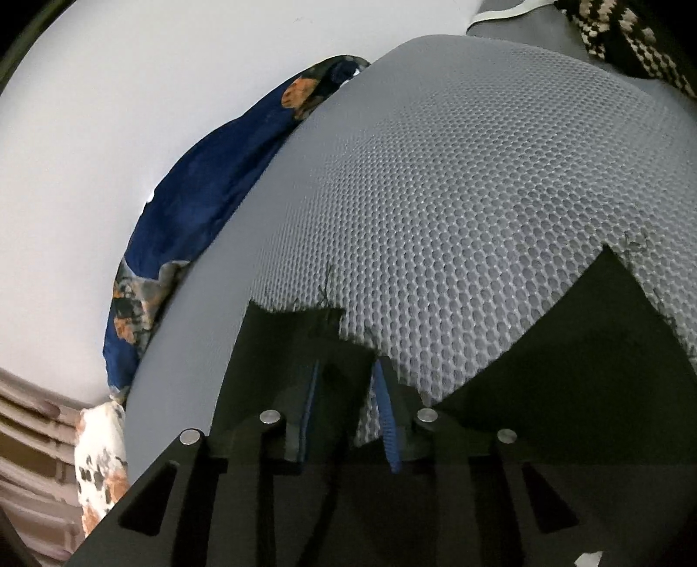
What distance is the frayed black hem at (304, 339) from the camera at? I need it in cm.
about 15.7 cm
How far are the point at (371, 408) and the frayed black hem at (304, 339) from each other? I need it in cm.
about 6.0 cm
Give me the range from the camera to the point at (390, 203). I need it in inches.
about 6.1 in
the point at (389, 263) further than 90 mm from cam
yes
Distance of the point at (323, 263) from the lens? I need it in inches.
about 6.9 in
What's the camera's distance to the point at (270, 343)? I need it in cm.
about 17.5 cm
